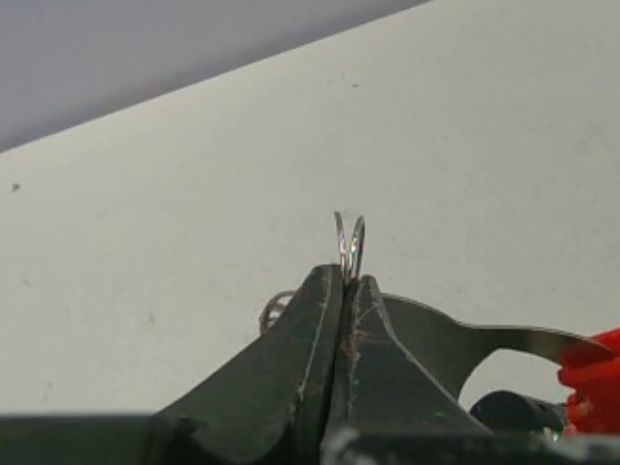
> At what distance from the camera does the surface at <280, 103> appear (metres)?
0.803 m
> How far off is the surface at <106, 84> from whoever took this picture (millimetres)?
801 mm
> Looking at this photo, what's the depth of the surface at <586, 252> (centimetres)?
63.5 cm
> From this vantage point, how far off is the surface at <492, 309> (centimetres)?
61.5 cm
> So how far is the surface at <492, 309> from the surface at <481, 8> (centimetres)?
41.9 cm
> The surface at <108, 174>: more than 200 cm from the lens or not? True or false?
false
